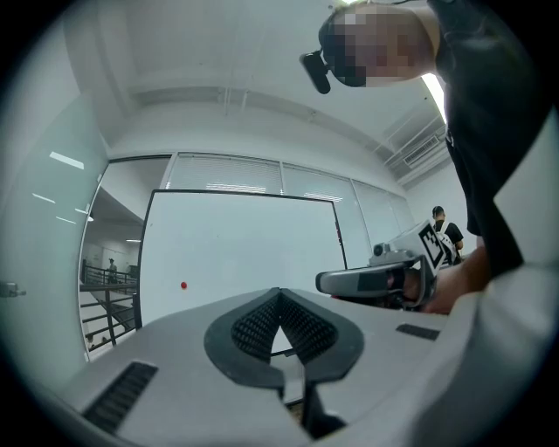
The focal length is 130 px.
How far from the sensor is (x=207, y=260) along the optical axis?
23.31 inches

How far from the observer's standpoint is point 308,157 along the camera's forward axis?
1592 millimetres

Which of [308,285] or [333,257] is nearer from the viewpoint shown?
[308,285]

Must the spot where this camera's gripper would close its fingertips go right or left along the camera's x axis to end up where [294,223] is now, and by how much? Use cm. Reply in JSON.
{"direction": "right", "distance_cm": 8.9}

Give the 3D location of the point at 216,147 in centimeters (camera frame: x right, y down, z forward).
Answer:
(-66.2, -80.8, 119.7)

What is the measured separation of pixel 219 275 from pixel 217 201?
0.401 m

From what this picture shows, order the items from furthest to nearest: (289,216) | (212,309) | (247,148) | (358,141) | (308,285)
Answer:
1. (358,141)
2. (247,148)
3. (289,216)
4. (308,285)
5. (212,309)

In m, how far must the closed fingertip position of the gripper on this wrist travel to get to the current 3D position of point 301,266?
0.666

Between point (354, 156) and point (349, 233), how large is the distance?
156.2 cm

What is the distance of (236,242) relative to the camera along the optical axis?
0.667 meters

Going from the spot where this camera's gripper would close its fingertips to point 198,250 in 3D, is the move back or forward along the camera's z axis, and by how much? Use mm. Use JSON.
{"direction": "forward", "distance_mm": 484}

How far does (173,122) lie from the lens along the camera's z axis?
1.114 meters

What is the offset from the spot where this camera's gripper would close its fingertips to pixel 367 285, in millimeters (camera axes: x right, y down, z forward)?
(82, 9, 3)

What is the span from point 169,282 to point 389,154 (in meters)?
4.048

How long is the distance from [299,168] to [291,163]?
109 mm

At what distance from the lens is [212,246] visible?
62.1cm

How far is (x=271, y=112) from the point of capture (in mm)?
1701

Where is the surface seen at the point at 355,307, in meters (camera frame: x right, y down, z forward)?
(0.043, 0.048, 0.061)

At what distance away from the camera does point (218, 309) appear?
65mm

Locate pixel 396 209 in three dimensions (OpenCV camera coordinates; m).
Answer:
(2.291, -0.268, 2.059)

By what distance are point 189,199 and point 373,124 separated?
115.46 inches

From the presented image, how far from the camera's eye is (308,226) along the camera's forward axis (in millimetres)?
832

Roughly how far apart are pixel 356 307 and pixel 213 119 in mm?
2062

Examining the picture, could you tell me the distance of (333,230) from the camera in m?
0.882

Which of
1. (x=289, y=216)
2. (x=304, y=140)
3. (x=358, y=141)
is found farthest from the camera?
(x=358, y=141)

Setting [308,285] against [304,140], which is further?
[304,140]

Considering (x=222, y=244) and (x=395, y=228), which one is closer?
(x=222, y=244)
